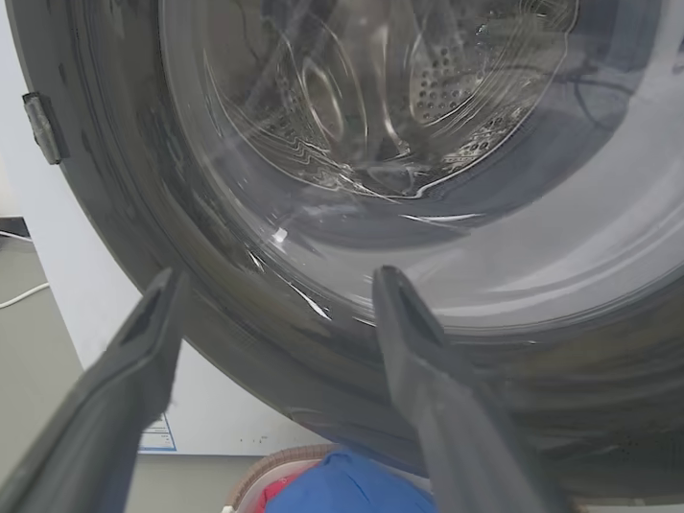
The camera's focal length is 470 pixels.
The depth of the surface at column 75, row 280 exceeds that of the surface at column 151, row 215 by 7 cm.
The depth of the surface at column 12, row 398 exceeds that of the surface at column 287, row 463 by 23 cm.
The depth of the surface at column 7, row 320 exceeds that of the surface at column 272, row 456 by 38 cm.
